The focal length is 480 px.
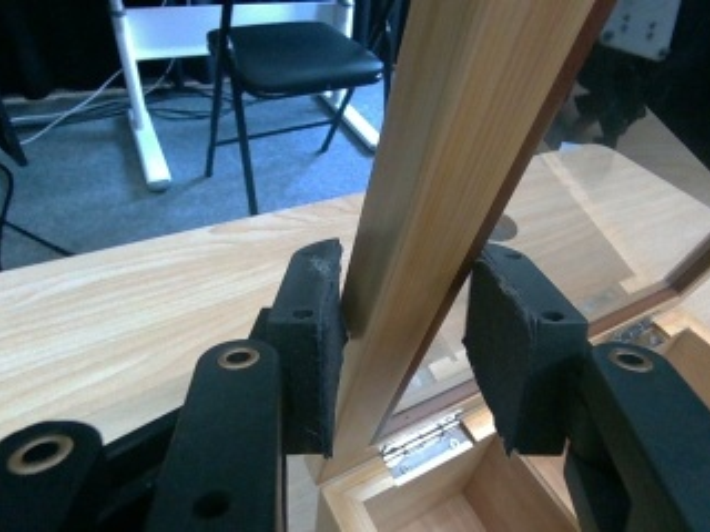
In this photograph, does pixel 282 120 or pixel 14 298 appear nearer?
pixel 14 298

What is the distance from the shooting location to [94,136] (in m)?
1.590

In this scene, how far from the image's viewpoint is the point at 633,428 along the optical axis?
58mm

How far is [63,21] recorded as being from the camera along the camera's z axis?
5.218 feet

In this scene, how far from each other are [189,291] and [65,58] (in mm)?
1748

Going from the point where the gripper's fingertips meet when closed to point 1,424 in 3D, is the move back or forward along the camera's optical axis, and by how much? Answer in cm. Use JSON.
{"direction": "forward", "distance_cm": 15.0}

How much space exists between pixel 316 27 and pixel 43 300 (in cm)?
119.2

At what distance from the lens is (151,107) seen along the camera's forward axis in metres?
1.763

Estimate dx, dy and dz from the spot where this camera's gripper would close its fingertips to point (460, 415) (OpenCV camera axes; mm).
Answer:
(34, 56, 91)

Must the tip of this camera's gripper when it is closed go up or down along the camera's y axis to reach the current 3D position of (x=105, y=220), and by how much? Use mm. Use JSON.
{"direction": "up", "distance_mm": 129}

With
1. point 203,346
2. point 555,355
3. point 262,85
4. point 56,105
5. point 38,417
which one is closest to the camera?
point 555,355

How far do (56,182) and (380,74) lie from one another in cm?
97.4

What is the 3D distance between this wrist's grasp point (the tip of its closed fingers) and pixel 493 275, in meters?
0.028

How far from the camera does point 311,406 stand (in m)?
0.079

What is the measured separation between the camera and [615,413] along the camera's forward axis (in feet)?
0.202

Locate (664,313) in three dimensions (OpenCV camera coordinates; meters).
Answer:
(0.173, 0.027, 0.265)

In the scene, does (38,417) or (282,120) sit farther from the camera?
(282,120)

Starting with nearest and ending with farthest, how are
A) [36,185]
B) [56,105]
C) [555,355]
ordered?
1. [555,355]
2. [36,185]
3. [56,105]

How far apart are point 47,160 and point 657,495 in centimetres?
175.4

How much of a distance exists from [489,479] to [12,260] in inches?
51.03

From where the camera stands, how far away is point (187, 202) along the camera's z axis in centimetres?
137.1

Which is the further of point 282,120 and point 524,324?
point 282,120

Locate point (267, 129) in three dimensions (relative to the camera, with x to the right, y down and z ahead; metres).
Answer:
(-0.300, -0.468, 1.657)

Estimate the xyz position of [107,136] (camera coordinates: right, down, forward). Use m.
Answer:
(-0.817, -0.429, 1.596)

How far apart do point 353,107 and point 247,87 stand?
2.735ft

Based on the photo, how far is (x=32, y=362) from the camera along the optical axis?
294 mm

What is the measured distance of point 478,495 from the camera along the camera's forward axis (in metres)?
0.234
